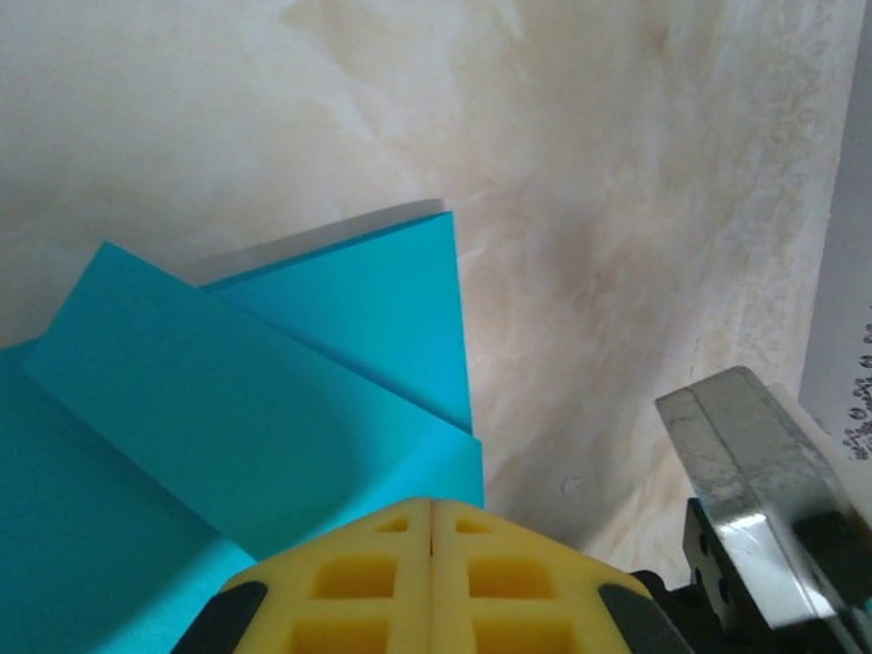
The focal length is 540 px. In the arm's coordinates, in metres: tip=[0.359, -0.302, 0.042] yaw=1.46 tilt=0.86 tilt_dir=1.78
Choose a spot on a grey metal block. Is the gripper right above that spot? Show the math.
Grey metal block: at (763, 470)
Going straight down, the gripper lands at: (361, 490)
Gap right in the picture ≈ 0.049 m
Gap up in the picture ≈ 0.006 m
Picture right, in the arm's axes = (cos(yaw), sin(yaw)) = (cos(1.46), sin(1.46)) = (0.111, 0.994)
Picture up, in the arm's axes = (-sin(yaw), cos(yaw)) = (-0.994, 0.111)
Move = gap right · picture right + gap up · picture up = 0.049 · (0.111, 0.994) + 0.006 · (-0.994, 0.111) = (-0.001, 0.049) m
Target = tip + move = (0.359, -0.302) + (-0.001, 0.049) = (0.358, -0.253) m
Distance to move = √((-0.001)² + 0.049²) = 0.049 m
Lined up (within 0.02 m)? 0.049 ≥ 0.02, so no
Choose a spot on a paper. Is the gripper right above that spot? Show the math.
Paper: at (273, 395)
Going straight down, the gripper lands at: (361, 490)
Gap right in the picture ≈ -0.019 m
Gap up in the picture ≈ 0.025 m
Picture right, in the arm's axes = (cos(yaw), sin(yaw)) = (cos(1.46), sin(1.46)) = (0.111, 0.994)
Picture up, in the arm's axes = (-sin(yaw), cos(yaw)) = (-0.994, 0.111)
Move = gap right · picture right + gap up · picture up = -0.019 · (0.111, 0.994) + 0.025 · (-0.994, 0.111) = (-0.027, -0.016) m
Target = tip + move = (0.359, -0.302) + (-0.027, -0.016) = (0.332, -0.318) m
Distance to move = √((-0.027)² + (-0.016)²) = 0.031 m
Lined up (within 0.02 m)? 0.031 ≥ 0.02, so no
